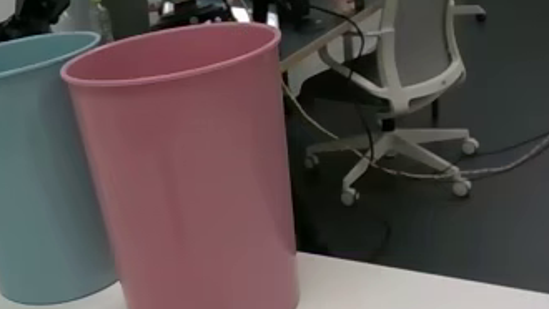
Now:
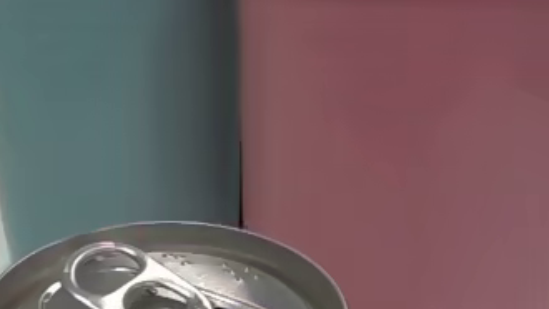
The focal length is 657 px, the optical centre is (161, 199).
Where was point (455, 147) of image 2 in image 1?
[166, 162]
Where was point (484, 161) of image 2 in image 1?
[183, 168]
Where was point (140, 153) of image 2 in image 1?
[46, 179]
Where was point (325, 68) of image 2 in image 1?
[102, 130]
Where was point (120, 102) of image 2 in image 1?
[28, 151]
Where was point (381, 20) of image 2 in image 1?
[116, 107]
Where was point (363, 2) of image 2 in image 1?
[106, 99]
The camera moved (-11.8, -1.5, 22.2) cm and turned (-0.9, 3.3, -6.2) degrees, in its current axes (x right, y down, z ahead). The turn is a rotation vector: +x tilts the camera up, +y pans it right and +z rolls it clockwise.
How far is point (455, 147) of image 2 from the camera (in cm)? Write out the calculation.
Same point in image 1: (166, 162)
Lens distortion: small
Corrected for the turn = (166, 162) rotated by (0.9, -3.3, 6.2) degrees = (133, 150)
Shift in x = 133 - 455 = -322 px
Pixels from centre = 133 - 161 = -28 px
Depth = (focal length · move right - pixels from centre · move ahead) / shift = (657 · (-11.8) - (-28) · 22.2) / (-322) = (-7752.6 - (-621.6)) / (-322) = -7131 / (-322) = 22.1 cm
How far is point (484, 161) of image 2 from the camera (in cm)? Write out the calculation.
Same point in image 1: (183, 168)
Lens distortion: small
Corrected for the turn = (183, 168) rotated by (0.9, -3.3, 6.2) degrees = (149, 158)
Shift in x = 149 - 484 = -335 px
Pixels from centre = 149 - 161 = -12 px
Depth = (focal length · move right - pixels from centre · move ahead) / shift = (657 · (-11.8) - (-12) · 22.2) / (-335) = (-7752.6 - (-266.4)) / (-335) = -7486.2 / (-335) = 22.3 cm
